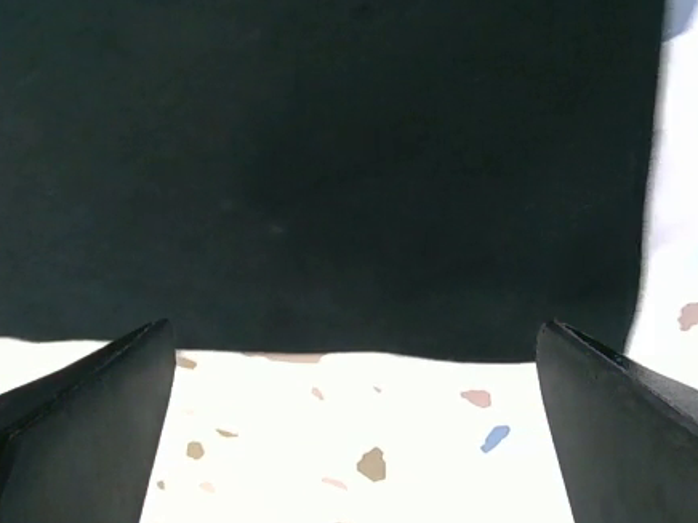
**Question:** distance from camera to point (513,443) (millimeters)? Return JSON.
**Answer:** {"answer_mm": 206}

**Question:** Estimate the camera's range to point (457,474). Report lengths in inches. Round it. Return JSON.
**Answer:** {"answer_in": 9}

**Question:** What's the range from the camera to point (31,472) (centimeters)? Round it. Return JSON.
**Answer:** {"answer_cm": 9}

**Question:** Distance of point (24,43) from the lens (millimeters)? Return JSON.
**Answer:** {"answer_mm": 153}

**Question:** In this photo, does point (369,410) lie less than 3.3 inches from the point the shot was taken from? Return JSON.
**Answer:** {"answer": false}

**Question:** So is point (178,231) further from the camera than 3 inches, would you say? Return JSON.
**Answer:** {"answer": true}

